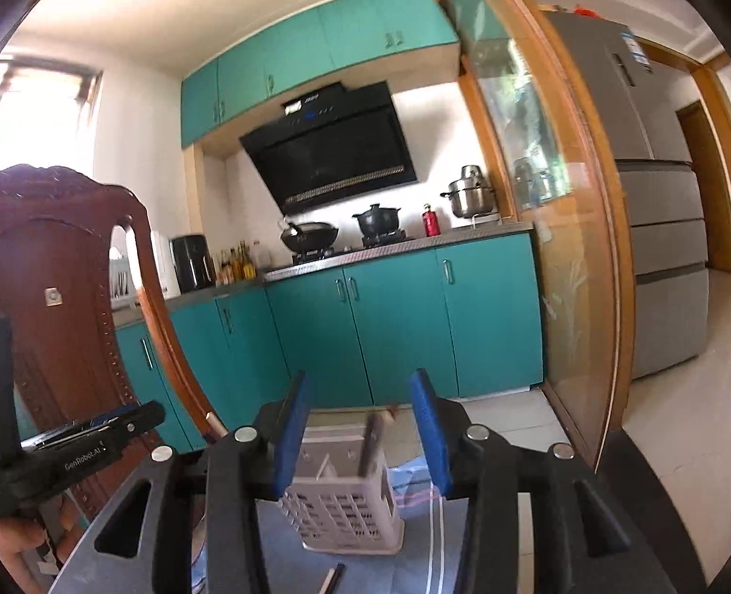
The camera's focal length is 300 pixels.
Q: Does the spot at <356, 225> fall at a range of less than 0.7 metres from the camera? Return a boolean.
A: False
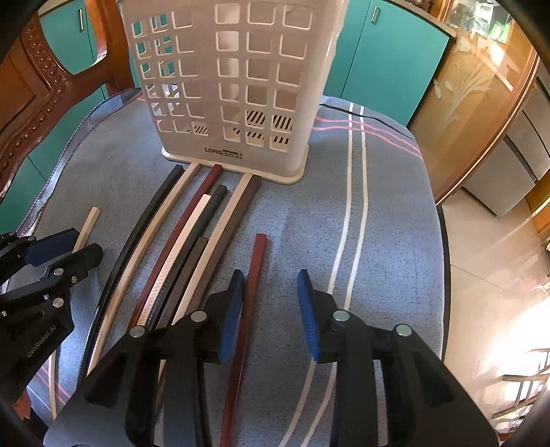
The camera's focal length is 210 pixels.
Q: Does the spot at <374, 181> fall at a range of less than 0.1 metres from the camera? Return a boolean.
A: False
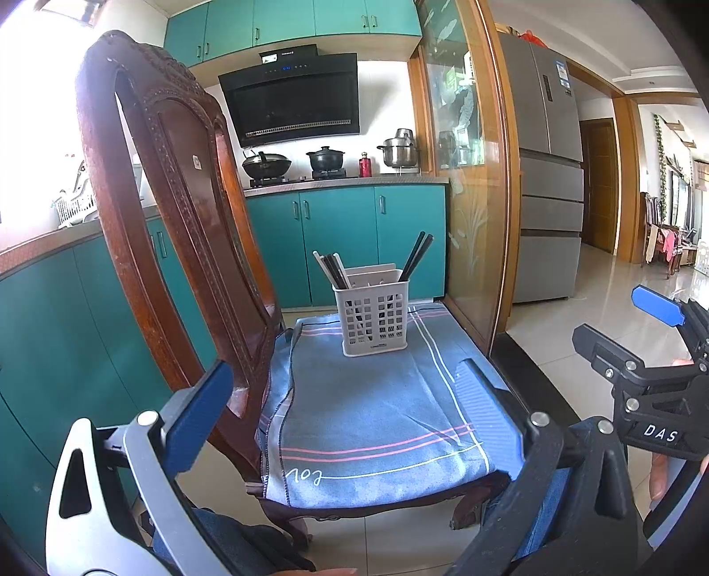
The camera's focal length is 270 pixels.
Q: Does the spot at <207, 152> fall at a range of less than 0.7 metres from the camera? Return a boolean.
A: True
